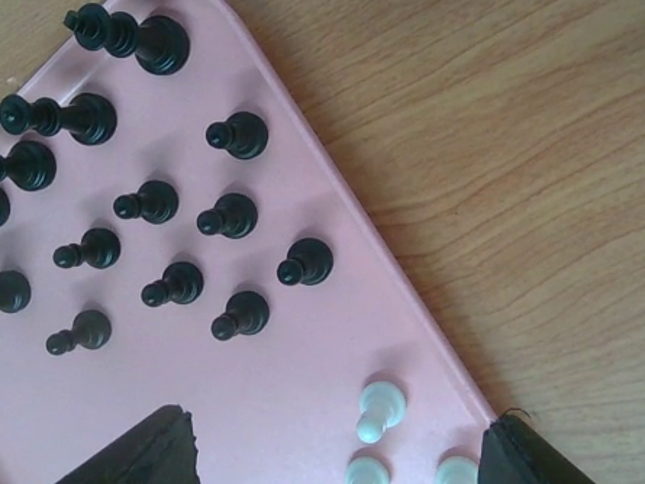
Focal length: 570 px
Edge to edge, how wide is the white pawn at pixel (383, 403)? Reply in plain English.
To fit around the white pawn at pixel (383, 403), the fingers should spread 0.015 meters.
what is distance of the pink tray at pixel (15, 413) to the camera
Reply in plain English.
The pink tray at pixel (15, 413) is at a depth of 0.248 meters.
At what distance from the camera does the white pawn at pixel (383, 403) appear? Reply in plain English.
The photo places the white pawn at pixel (383, 403) at a depth of 0.187 meters.
